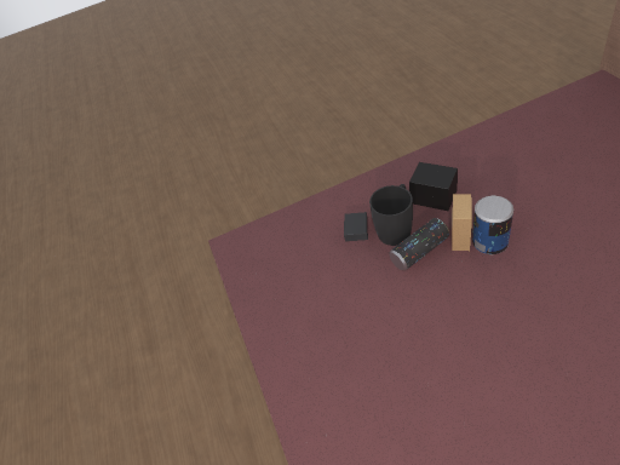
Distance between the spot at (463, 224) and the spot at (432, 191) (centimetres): 14.5
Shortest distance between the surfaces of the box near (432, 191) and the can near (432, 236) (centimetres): 6.3
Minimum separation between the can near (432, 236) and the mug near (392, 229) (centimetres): 1.2
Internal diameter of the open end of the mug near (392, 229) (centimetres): 8.5
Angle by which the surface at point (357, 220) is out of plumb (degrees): 90
